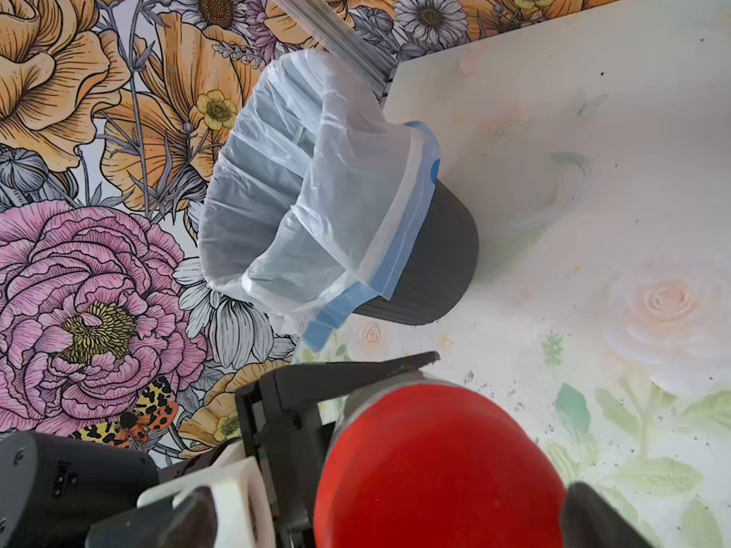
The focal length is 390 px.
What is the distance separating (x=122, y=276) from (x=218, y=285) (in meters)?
0.332

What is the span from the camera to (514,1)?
524 mm

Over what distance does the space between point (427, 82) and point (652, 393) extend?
549 millimetres

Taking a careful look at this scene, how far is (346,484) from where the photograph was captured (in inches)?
3.77

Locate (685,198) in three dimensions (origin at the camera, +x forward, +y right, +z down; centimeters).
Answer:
(34.9, 30.1, -6.5)

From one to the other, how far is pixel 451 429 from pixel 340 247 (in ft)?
0.747

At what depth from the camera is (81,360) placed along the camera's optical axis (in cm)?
60.7

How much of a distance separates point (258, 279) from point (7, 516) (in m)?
0.201

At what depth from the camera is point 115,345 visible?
2.058 ft

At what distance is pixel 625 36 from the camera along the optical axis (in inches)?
16.98

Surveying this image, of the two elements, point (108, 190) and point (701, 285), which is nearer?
point (701, 285)

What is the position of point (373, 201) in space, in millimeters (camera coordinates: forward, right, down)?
(321, 7, -55)

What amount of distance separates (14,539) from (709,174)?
514 mm

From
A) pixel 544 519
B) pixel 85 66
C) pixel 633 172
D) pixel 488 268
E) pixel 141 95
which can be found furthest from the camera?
pixel 141 95

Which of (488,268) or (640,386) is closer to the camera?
(640,386)

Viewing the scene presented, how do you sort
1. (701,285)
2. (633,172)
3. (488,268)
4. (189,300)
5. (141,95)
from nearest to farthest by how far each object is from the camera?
(701,285) → (633,172) → (488,268) → (141,95) → (189,300)

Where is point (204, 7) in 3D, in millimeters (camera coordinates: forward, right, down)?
(610, -241, -375)

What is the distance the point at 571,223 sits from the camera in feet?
1.381

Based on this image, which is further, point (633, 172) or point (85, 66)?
point (85, 66)

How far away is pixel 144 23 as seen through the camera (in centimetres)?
57.3

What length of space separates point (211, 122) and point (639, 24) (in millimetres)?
597

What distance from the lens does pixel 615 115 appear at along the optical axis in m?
0.417

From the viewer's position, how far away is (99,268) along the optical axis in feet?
1.963
